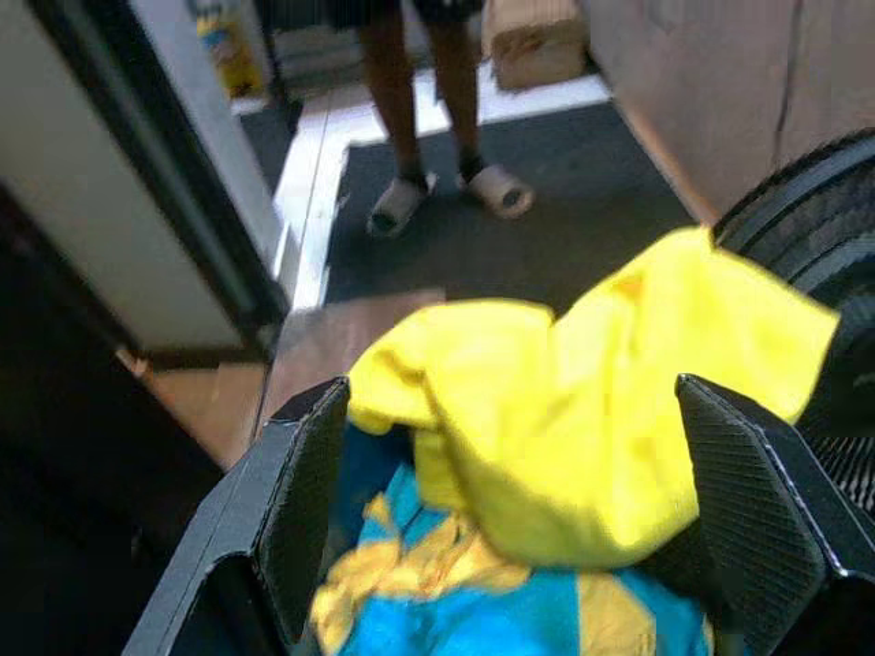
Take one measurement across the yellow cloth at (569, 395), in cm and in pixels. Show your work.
Real size ≈ 26.0 cm
Edges: (455, 509), (717, 250)
Apparent size = sqrt((717 - 455)^2 + (509 - 250)^2) = 368 px
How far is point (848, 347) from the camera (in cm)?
40.1
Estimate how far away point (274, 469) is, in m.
0.079
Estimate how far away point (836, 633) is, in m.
0.069
